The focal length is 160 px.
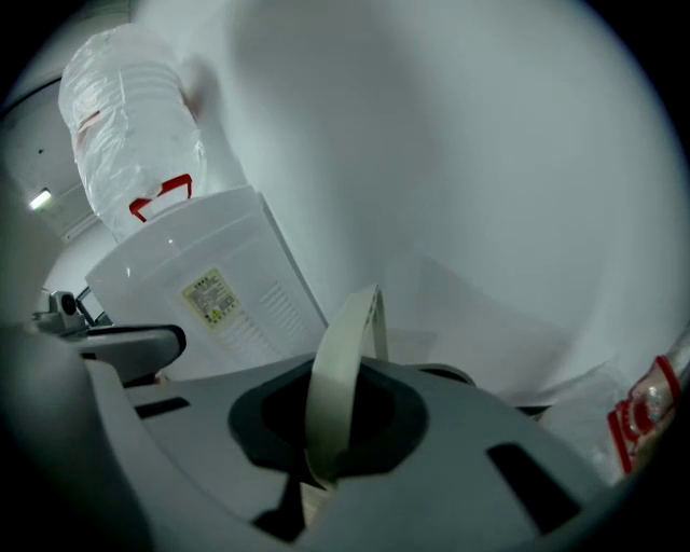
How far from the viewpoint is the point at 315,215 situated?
228mm

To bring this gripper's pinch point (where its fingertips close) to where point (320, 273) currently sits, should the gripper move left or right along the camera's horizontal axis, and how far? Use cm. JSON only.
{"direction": "left", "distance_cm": 3.0}

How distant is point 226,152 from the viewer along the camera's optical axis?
22.2cm

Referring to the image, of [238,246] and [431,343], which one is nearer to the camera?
[238,246]

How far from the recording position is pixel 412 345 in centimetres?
29.8

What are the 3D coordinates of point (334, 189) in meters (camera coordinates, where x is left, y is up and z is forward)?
(0.007, 0.109, 0.192)

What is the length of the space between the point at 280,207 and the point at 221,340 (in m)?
0.232

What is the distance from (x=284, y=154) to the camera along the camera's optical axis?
189mm

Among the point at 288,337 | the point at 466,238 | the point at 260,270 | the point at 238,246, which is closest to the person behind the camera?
the point at 466,238

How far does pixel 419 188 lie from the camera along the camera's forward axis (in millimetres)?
147

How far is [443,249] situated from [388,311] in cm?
14.2

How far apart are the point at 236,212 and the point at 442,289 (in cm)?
32.9

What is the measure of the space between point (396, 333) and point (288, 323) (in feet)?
0.703

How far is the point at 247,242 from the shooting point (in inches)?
9.76

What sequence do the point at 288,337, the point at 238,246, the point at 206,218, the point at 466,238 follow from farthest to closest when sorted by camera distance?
the point at 288,337 → the point at 238,246 → the point at 206,218 → the point at 466,238

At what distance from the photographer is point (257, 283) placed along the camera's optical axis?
0.865ft

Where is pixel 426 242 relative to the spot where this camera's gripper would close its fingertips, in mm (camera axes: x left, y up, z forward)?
(-108, 93, 71)

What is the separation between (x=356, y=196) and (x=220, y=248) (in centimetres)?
20.7

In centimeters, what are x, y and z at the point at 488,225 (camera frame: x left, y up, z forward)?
(-15.4, 5.2, 13.2)

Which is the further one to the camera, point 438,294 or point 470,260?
point 438,294

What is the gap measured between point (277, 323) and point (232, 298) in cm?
10.1

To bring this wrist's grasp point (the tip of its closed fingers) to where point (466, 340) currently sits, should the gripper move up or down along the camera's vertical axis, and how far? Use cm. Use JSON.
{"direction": "down", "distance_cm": 5.6}

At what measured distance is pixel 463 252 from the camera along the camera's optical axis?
16.1cm

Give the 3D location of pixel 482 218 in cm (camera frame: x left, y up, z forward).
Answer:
(-14.6, 5.9, 13.1)

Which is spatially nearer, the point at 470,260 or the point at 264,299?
the point at 470,260

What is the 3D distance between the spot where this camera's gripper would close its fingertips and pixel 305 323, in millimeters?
257

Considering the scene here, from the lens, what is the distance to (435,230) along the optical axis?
0.164 meters
